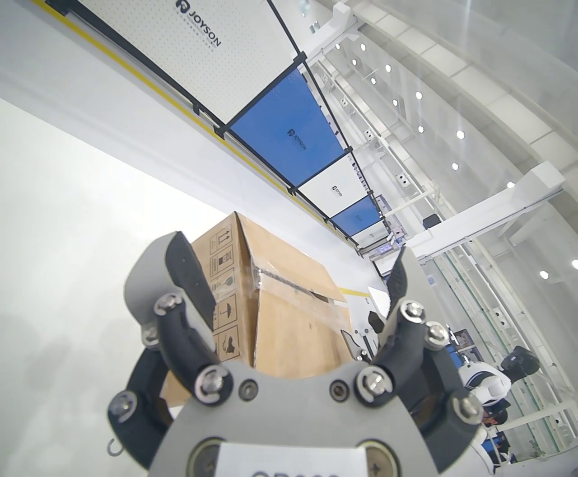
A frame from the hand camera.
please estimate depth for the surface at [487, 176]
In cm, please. 711.3
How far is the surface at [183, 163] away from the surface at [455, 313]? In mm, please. 9847
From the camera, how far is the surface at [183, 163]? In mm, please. 1650
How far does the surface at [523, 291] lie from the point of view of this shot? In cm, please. 738.6
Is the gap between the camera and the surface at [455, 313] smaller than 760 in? yes
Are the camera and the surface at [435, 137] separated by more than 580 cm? yes
